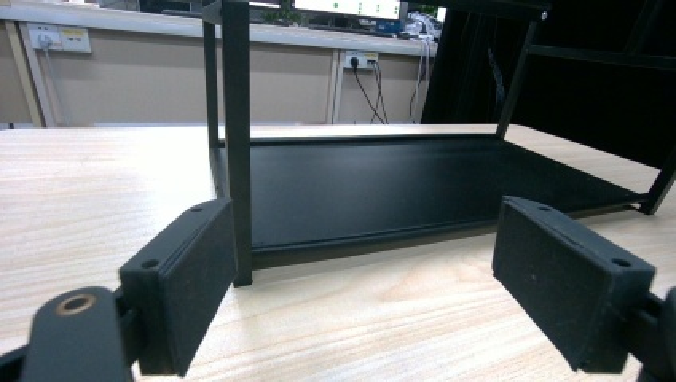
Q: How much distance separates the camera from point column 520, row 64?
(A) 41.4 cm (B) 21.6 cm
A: A
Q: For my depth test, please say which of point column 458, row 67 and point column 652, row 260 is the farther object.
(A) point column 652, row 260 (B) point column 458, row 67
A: B
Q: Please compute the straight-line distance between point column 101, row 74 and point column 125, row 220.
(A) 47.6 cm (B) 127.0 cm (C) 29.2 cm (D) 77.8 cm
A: B
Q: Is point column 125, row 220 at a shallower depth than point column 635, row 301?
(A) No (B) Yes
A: A
